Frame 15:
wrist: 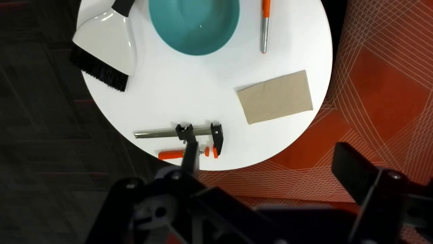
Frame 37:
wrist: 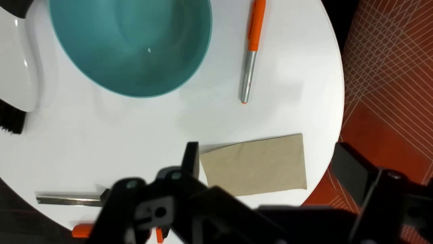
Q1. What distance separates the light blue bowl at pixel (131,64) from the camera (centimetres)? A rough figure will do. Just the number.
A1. 32

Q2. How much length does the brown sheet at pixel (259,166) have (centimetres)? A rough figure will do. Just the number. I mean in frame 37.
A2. 17

